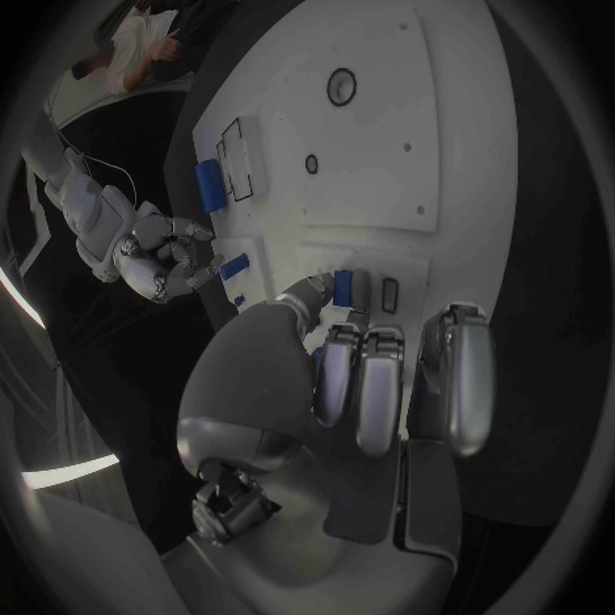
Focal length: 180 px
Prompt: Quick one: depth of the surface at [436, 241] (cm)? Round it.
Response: Around 9 cm

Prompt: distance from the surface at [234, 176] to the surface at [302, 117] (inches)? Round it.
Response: Around 4 in

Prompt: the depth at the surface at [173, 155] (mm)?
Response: Around 329 mm

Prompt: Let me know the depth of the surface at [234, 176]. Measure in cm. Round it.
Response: Around 18 cm

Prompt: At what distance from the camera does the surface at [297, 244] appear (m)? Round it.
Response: Around 0.18 m

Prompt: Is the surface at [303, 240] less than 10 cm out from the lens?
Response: Nope

